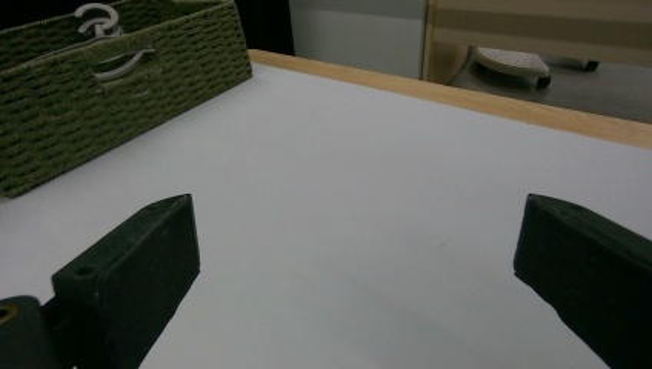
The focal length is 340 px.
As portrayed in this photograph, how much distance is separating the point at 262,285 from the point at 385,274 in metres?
0.095

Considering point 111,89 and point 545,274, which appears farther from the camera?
point 111,89

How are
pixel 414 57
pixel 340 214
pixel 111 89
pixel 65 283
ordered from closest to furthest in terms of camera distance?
pixel 65 283, pixel 340 214, pixel 111 89, pixel 414 57

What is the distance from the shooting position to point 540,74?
5.207 feet

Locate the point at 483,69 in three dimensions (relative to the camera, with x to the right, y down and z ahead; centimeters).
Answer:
(87.7, -63.3, 184.4)

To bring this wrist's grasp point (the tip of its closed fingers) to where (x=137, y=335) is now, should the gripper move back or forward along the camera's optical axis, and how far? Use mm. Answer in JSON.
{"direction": "back", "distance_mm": 44}

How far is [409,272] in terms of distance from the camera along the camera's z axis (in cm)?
25.2

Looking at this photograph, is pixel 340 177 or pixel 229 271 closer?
pixel 229 271

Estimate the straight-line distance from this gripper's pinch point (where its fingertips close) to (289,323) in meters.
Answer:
0.153

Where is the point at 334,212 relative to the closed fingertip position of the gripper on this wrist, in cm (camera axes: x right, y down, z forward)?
(-0.1, 2.0, 19.6)

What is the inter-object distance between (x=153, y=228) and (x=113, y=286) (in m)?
0.016

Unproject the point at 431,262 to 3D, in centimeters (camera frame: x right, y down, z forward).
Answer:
(8.2, 6.0, 25.8)

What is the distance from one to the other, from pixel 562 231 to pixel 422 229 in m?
0.210

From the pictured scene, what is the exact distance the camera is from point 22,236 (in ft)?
1.069

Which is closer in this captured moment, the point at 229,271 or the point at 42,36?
the point at 229,271

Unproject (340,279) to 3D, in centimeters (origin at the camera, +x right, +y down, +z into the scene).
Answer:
(1.2, 7.2, 25.4)

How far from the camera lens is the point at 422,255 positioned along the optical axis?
0.862 ft

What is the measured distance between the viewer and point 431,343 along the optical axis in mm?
211

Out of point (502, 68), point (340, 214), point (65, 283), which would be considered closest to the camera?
point (65, 283)

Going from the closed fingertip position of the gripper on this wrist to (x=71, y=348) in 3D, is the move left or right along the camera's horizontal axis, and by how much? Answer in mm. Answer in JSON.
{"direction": "left", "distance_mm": 55}

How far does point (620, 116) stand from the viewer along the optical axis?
1.374 m

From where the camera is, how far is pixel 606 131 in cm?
37.3

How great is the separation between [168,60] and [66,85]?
125mm

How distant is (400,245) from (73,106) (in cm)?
40.0

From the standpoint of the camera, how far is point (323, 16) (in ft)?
5.325

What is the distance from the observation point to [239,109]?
0.486 metres

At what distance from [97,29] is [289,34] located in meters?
1.076
